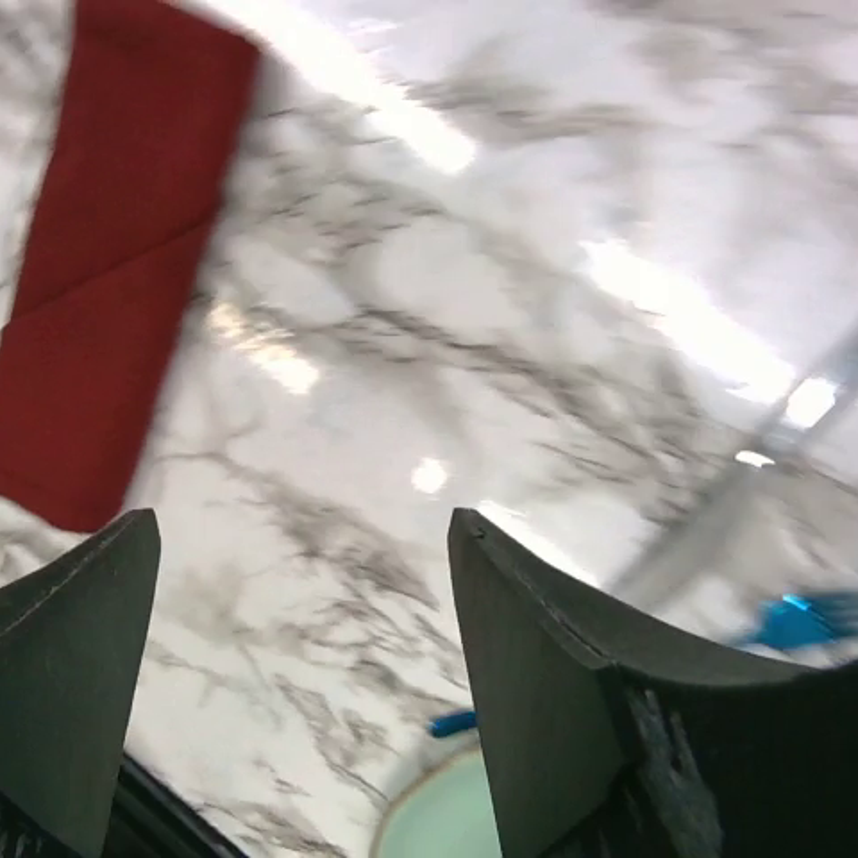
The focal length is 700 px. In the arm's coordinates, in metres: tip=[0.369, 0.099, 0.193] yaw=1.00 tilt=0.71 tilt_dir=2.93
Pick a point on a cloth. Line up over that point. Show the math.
Cloth: pixel (159, 81)
Going straight down, the gripper lands at: (431, 394)
Gap right in the picture ~ -0.110 m
Gap up in the picture ~ 0.132 m
Picture right, in the arm's axes = (cos(yaw), sin(yaw)) = (cos(1.00), sin(1.00)) = (0.540, 0.841)
Picture up, in the arm's axes = (-sin(yaw), cos(yaw)) = (-0.841, 0.540)
Move = gap right * picture right + gap up * picture up = -0.110 * (0.540, 0.841) + 0.132 * (-0.841, 0.540) = (-0.170, -0.021) m
New position = tip + move = (0.369, 0.099) + (-0.170, -0.021) = (0.199, 0.078) m
Distance to move = sqrt((-0.170)**2 + (-0.021)**2) = 0.171 m
Lined up already (within 0.02 m)? 0.171 >= 0.02, so no
